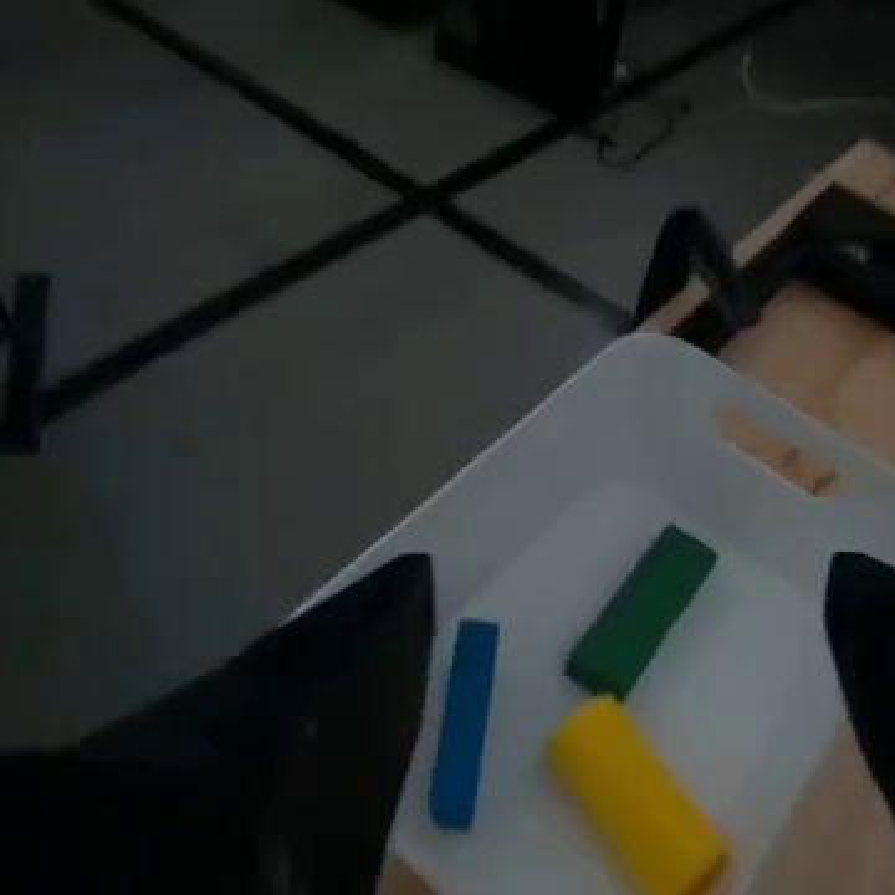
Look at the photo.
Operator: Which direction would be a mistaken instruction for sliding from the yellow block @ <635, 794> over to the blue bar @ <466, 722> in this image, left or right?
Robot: Right
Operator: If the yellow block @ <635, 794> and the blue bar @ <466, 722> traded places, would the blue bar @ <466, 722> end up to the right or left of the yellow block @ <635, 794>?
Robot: Right
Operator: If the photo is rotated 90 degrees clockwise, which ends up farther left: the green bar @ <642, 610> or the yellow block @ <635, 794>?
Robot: The yellow block
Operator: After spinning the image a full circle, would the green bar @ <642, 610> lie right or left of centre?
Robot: Right
